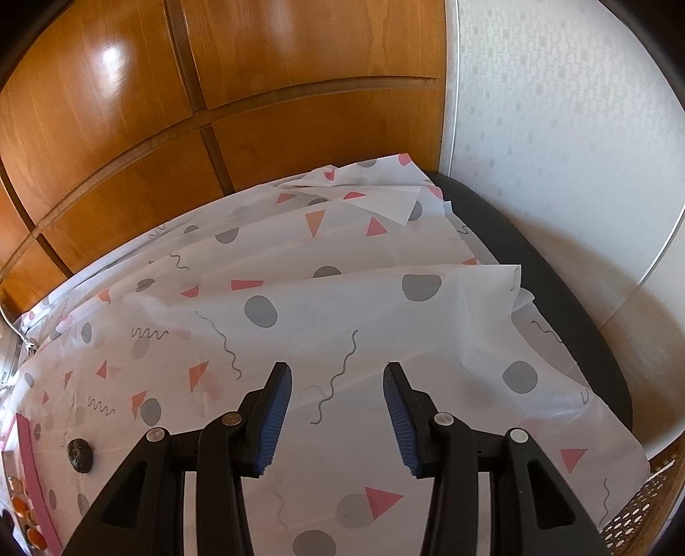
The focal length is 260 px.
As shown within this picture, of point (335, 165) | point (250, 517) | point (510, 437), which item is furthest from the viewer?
point (335, 165)

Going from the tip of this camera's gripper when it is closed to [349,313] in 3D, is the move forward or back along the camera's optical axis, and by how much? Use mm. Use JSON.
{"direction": "forward", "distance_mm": 76}

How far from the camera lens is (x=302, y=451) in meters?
0.171

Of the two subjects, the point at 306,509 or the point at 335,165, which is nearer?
the point at 306,509

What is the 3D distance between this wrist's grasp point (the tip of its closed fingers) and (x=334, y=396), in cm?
7.5

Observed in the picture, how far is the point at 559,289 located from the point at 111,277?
61.7 cm

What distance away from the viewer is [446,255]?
0.892 ft

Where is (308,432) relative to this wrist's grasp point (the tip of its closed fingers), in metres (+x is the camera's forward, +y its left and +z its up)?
(0.050, 0.023, -0.064)

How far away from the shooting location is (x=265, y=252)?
284mm

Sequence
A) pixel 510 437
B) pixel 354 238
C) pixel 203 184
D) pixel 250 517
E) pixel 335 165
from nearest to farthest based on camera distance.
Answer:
pixel 510 437
pixel 250 517
pixel 354 238
pixel 203 184
pixel 335 165

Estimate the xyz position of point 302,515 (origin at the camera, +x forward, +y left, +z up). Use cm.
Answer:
(14.0, 2.4, -15.5)

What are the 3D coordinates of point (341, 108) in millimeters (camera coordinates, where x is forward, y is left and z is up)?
(310, -7, 275)

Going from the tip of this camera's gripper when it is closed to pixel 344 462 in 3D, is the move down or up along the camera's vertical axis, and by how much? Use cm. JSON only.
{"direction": "down", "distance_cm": 8.2}

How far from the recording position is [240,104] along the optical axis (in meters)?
0.261

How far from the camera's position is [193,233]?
12.85 inches

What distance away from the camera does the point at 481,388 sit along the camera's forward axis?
180 millimetres

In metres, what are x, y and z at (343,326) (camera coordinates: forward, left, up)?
(0.210, -0.005, -0.023)

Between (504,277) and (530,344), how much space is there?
7.7cm

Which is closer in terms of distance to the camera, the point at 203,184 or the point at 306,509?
the point at 306,509

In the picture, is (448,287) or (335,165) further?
(335,165)

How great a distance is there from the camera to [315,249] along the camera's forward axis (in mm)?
284

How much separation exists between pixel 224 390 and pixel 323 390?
0.087 m

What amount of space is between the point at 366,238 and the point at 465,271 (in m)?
0.131

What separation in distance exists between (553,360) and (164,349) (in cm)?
39.8

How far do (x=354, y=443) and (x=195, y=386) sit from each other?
5.91 inches

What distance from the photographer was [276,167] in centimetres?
35.1

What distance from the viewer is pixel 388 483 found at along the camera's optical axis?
151 mm
